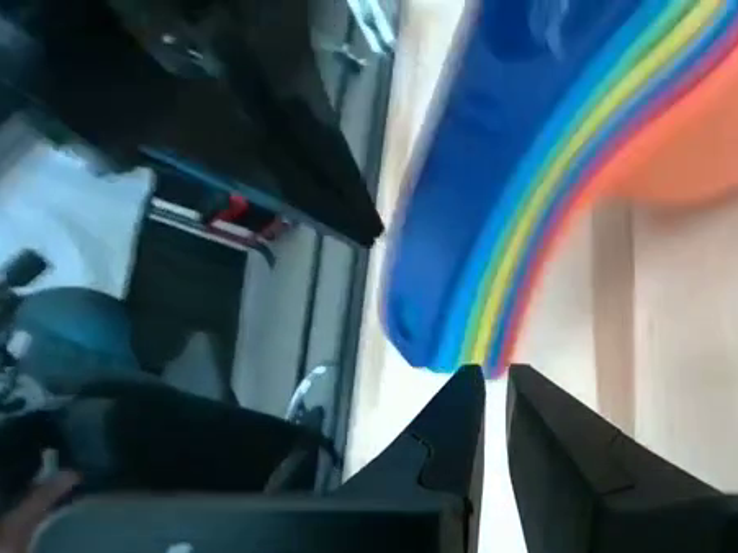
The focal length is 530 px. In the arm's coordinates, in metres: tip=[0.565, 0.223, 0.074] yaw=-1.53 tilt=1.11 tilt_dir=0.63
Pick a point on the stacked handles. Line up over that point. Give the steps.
Stacked handles: pixel (468, 347)
Spot straight below the gripper: (645, 434)
Offset right in the picture ≈ -0.017 m
Offset up in the picture ≈ 0.017 m
Picture right, in the arm's axes = (cos(yaw), sin(yaw)) = (cos(-1.53), sin(-1.53)) = (0.041, -0.999)
Picture up, in the arm's axes = (-sin(yaw), cos(yaw)) = (0.999, 0.041)
Move = offset right * picture right + offset up * picture up = -0.017 * (0.041, -0.999) + 0.017 * (0.999, 0.041) = (0.016, 0.018) m
New position = tip + move = (0.565, 0.223) + (0.016, 0.018) = (0.581, 0.241) m
Distance to move = sqrt(0.016^2 + 0.018^2) = 0.024 m
Already lined up (within 0.02 m)? 0.024 >= 0.02, so no
